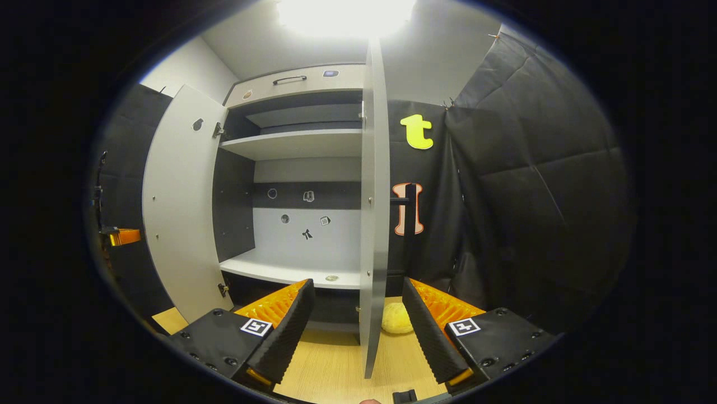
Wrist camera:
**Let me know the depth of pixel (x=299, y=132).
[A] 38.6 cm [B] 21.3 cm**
[A] 38.6 cm

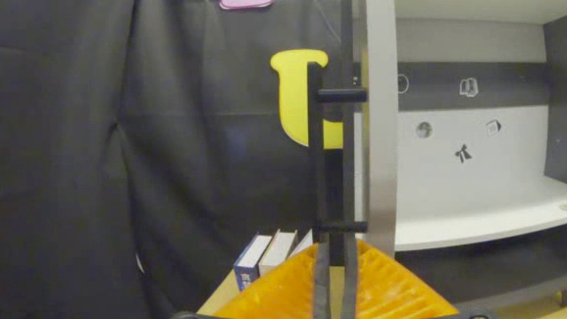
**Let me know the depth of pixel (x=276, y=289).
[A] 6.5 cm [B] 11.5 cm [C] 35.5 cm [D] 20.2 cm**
[B] 11.5 cm

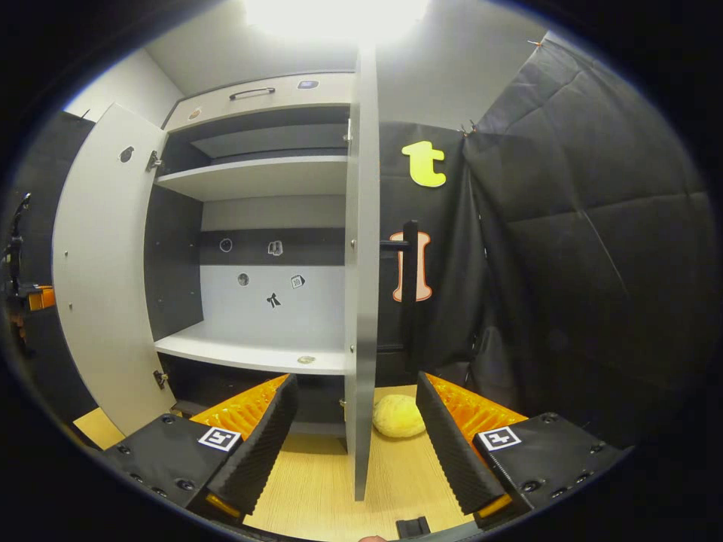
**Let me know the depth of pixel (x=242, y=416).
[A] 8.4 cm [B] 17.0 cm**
[A] 8.4 cm

